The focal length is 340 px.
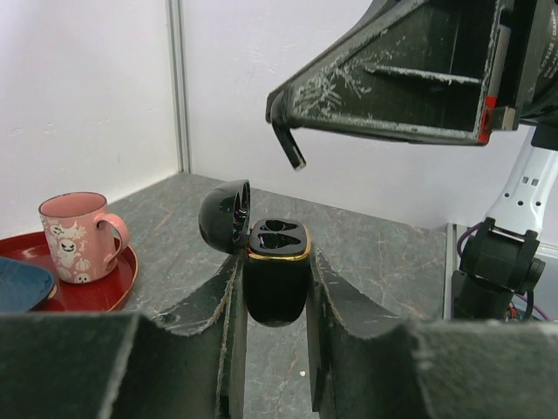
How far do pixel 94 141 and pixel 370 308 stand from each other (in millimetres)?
804

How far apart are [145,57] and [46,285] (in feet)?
1.896

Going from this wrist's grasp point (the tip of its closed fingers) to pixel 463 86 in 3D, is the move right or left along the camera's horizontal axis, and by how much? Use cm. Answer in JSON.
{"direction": "right", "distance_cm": 7.5}

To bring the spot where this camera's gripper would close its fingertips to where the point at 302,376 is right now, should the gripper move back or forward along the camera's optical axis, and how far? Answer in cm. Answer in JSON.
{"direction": "forward", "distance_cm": 25.0}

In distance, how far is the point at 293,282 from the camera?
11.7 cm

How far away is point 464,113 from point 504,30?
0.125 feet

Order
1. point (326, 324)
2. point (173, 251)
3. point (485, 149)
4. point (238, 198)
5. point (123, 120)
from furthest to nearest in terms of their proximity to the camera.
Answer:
point (123, 120), point (485, 149), point (173, 251), point (238, 198), point (326, 324)

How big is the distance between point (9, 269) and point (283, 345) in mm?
416

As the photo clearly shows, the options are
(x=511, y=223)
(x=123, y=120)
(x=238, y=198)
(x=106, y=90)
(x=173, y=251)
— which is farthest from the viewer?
(x=123, y=120)

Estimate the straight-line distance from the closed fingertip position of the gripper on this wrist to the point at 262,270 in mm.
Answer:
34

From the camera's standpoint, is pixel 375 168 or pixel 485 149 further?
pixel 375 168

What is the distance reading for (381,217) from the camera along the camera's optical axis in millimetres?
822

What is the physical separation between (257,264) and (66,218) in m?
0.446

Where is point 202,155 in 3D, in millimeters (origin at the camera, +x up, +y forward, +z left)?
(158, 979, 234)

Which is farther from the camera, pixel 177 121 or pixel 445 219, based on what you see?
pixel 177 121

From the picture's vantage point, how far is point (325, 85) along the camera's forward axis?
5.02 inches

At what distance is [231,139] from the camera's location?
0.919 meters

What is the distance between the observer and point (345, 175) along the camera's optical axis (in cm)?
82.2

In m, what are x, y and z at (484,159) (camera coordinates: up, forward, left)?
(0.105, 0.691, -0.409)

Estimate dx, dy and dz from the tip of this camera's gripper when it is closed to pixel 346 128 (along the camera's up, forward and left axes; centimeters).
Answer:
(5.1, -1.5, -2.6)

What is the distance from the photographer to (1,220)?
0.603 meters

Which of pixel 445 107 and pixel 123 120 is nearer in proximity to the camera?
pixel 445 107

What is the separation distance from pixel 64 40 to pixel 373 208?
72.6 centimetres

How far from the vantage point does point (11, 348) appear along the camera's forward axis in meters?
0.032

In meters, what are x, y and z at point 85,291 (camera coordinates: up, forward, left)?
(-0.118, 0.498, 0.292)

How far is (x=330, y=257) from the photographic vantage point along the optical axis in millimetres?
630

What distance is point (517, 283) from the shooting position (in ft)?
1.367
